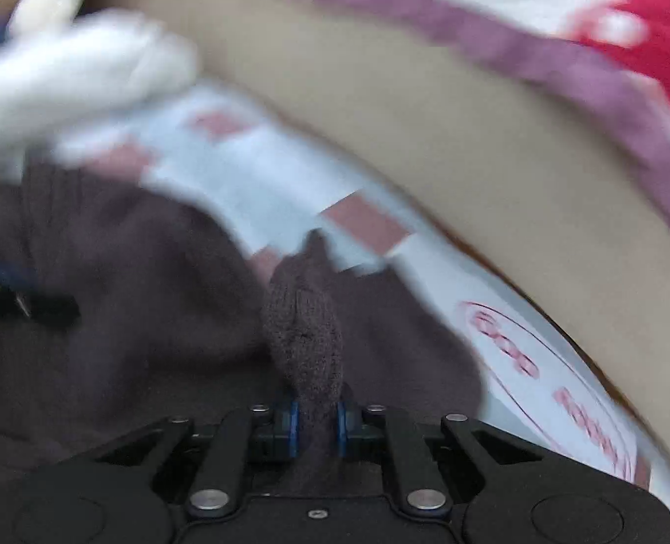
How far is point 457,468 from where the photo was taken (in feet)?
0.24

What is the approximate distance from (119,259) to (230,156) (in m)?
0.21

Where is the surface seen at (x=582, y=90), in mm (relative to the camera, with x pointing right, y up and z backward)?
(180, 138, -202)

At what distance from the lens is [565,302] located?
1.150ft

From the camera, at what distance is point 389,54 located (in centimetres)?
34.2

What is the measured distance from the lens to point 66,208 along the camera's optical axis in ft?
0.67

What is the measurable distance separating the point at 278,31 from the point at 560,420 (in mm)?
535

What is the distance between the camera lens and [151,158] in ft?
1.04

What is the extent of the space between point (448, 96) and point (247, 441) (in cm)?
36.1

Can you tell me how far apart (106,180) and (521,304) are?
15.64 inches

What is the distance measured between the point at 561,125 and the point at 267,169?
28.9 cm

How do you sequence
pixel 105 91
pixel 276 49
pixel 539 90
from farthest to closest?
1. pixel 276 49
2. pixel 105 91
3. pixel 539 90

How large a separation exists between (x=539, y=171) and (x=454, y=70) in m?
0.13

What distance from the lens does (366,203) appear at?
37.4cm

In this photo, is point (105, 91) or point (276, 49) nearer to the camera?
point (105, 91)

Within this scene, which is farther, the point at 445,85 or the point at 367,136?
the point at 367,136

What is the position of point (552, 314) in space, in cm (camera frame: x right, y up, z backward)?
(24.7, -4.1, -36.7)

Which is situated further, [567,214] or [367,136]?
[367,136]

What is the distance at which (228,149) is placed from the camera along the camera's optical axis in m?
0.36

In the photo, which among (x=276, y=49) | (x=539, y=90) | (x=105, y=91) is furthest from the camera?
(x=276, y=49)

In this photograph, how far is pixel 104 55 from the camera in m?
0.31

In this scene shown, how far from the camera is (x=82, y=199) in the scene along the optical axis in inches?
8.29

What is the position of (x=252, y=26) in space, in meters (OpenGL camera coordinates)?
(-0.103, 0.335, -0.412)
